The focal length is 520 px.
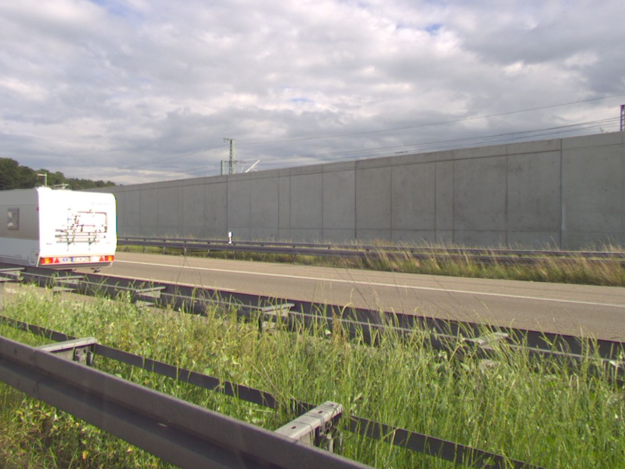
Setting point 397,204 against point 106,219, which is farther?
point 397,204

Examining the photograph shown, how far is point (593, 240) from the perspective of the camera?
21.9 metres

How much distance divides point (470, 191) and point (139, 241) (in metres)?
17.7

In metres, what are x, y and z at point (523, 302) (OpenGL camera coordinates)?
(4.24, -1.33, -11.01)

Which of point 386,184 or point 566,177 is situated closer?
point 566,177

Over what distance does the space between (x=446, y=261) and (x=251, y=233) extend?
16.4 m

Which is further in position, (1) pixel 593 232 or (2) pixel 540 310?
(1) pixel 593 232

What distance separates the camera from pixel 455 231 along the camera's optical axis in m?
25.2

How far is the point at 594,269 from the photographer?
16.4 meters

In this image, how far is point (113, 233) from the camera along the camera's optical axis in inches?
428

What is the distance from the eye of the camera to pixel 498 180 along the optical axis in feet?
78.8

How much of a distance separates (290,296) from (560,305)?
5404mm

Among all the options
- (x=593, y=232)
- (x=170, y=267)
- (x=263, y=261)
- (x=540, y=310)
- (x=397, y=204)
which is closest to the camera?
(x=540, y=310)

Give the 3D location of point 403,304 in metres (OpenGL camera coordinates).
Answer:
(1.79, -1.33, -10.60)

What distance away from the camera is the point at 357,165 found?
28.4m

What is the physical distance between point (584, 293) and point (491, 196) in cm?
1134

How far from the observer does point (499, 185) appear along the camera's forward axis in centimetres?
2406

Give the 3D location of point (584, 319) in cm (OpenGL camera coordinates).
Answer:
(450, -136, -914)

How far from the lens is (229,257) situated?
27197mm

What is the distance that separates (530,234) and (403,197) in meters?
6.18

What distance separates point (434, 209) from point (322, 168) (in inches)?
274

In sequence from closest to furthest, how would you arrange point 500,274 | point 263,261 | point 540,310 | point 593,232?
point 540,310
point 500,274
point 593,232
point 263,261

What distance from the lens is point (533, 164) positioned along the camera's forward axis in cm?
2320
